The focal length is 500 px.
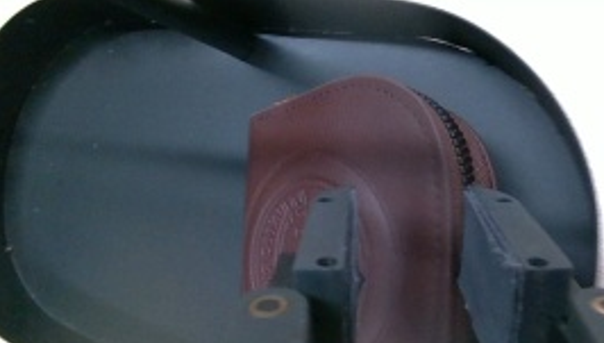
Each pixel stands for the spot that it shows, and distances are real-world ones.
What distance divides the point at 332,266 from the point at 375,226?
48 mm

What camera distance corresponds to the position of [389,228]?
0.385ft

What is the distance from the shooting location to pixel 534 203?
138 mm

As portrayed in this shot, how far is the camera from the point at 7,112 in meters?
0.28

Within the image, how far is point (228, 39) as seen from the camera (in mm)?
195

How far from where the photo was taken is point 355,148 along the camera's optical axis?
0.13 metres

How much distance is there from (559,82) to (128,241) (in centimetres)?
18.7

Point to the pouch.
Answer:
(364,198)

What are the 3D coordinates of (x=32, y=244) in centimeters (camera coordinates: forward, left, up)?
(26.9, 13.5, -3.8)

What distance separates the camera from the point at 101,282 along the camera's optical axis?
237 millimetres

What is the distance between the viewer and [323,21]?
0.18 meters

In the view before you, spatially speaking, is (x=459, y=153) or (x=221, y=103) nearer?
(x=459, y=153)

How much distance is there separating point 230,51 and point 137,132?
65mm

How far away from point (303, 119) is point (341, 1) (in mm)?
39

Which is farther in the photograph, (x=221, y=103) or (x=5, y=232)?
(x=5, y=232)

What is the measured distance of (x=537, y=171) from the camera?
0.14 metres

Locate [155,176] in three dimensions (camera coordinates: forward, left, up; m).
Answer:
(0.226, 0.063, -0.002)

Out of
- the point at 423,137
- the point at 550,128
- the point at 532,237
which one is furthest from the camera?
the point at 550,128
